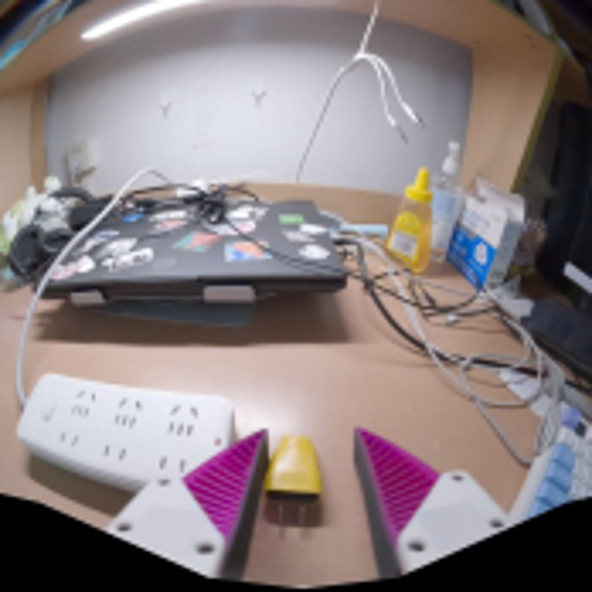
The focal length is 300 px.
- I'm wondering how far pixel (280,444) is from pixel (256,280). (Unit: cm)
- around 14.1 cm
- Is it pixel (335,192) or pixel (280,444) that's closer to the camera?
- pixel (280,444)
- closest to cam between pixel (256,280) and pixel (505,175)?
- pixel (256,280)
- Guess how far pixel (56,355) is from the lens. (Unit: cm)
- around 23.2 cm
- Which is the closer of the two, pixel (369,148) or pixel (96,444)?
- pixel (96,444)
